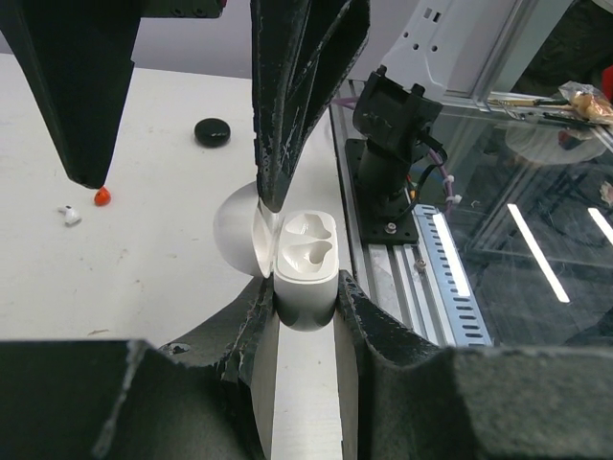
Which has the lower depth value, the spot at (172, 332) or the spot at (582, 145)? Tell me briefly. Going with the spot at (172, 332).
How do the spot at (248, 252) and the spot at (255, 435) compare, which is closer to the camera? Tell me briefly. Pretty sure it's the spot at (255, 435).
If I'm looking through this camera, how far away is the spot at (256, 306), in inches? Tell me briefly. The depth is 4.1 inches.
dist the spot at (248, 252) to the spot at (256, 306), in inches? Tell me briefly. My estimate is 0.7 inches.
